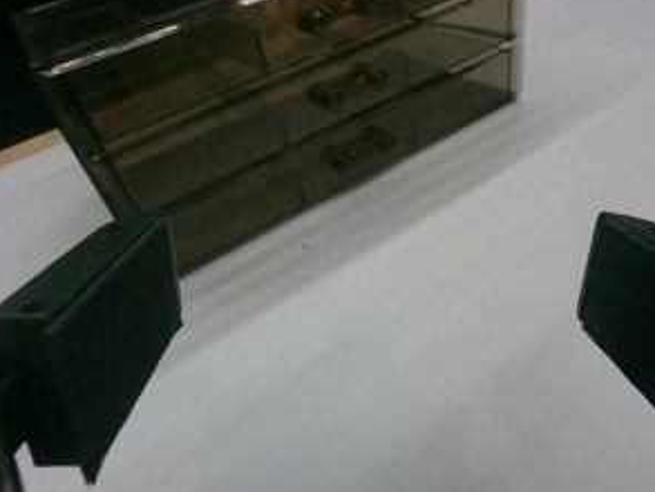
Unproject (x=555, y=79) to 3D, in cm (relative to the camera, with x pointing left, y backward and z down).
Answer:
(-14.8, -30.8, -10.8)

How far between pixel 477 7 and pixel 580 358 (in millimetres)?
183

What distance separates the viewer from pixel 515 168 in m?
0.24

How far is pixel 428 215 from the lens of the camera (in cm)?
23.0

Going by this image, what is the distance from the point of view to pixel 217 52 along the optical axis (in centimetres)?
19.4

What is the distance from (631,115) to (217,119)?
0.22 meters

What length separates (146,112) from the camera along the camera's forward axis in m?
0.19

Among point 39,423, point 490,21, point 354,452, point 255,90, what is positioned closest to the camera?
point 39,423

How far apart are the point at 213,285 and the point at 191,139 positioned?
6.5cm

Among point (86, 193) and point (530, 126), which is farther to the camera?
point (86, 193)

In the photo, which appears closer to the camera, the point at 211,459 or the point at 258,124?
the point at 211,459

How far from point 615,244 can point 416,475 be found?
0.09 meters

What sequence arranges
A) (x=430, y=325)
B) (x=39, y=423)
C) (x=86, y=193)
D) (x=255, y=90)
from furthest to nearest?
1. (x=86, y=193)
2. (x=255, y=90)
3. (x=430, y=325)
4. (x=39, y=423)

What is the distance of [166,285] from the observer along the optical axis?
0.10 m

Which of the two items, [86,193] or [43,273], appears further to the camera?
[86,193]

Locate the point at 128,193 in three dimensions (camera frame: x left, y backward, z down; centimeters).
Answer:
(8.0, -19.9, -2.1)

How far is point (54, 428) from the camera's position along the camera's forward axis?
68 mm

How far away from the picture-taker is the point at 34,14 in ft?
0.84

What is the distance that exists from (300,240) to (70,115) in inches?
4.24

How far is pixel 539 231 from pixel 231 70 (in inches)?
5.77

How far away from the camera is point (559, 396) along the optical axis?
0.15 meters

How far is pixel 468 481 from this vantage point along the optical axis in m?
0.14

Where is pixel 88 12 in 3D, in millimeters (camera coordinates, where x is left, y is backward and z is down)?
(128, -266, -125)
